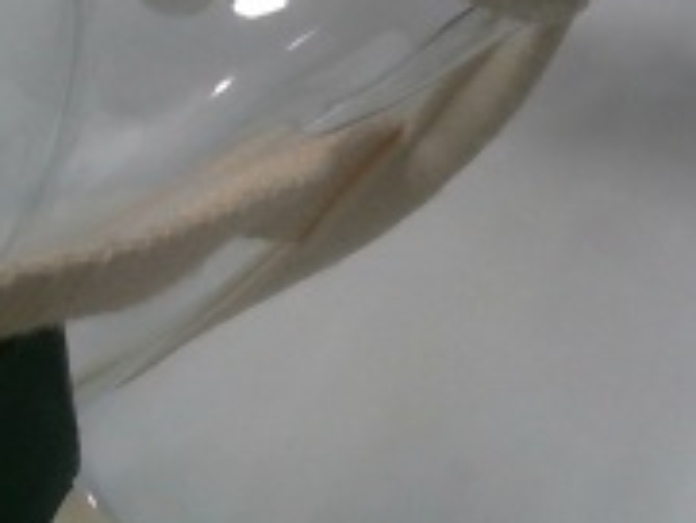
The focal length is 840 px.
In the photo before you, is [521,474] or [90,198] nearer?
[521,474]

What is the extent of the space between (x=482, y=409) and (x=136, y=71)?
199mm

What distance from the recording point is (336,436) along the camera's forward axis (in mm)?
203

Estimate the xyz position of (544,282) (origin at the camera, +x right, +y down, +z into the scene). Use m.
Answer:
(0.061, 0.007, 0.256)

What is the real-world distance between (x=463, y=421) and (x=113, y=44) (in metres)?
0.222

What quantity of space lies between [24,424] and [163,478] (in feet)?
0.375

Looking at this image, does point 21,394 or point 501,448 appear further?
point 501,448

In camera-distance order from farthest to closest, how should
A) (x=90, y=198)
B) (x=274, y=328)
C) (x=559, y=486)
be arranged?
1. (x=90, y=198)
2. (x=274, y=328)
3. (x=559, y=486)

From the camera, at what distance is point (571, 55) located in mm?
381

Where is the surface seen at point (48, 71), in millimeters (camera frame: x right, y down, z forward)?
(-113, -72, 320)

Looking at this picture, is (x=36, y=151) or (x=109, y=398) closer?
(x=109, y=398)

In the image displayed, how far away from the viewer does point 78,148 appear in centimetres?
28.8

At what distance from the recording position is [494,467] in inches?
7.92

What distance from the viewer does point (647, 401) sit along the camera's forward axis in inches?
8.76

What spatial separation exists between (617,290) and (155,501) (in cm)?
15.2

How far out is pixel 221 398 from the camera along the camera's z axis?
0.210 meters

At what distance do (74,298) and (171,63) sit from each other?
27.3 centimetres

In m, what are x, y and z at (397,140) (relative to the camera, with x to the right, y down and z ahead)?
(0.007, -0.016, 0.110)

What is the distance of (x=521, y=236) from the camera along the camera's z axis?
0.273 m

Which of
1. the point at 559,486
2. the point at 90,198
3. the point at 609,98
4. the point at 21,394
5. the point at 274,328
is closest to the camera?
the point at 21,394

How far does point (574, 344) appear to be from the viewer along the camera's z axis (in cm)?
23.7

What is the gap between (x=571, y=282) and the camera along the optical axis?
25.8 cm

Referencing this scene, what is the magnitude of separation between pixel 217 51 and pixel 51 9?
0.257 ft
